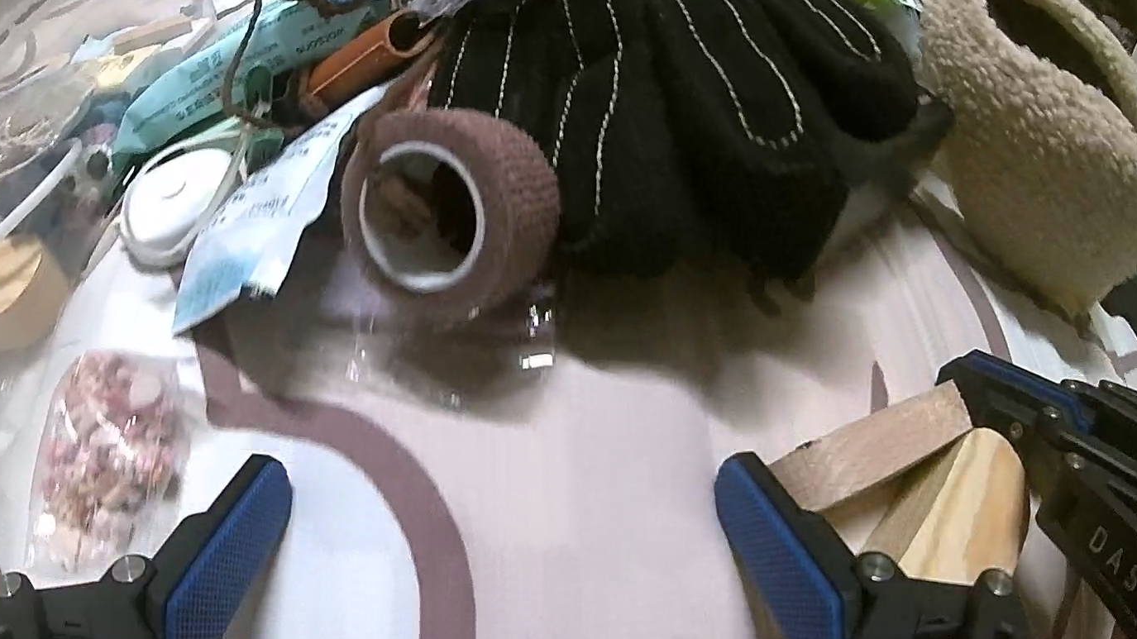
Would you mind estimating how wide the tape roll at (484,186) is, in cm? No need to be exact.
Close to 5 cm.
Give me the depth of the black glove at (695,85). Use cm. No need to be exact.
Estimated at 9 cm.
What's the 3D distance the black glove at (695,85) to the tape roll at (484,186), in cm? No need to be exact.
I get 5 cm.
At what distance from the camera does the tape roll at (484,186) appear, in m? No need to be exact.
About 0.09 m.
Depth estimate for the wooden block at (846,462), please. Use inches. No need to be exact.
Roughly 4 in.
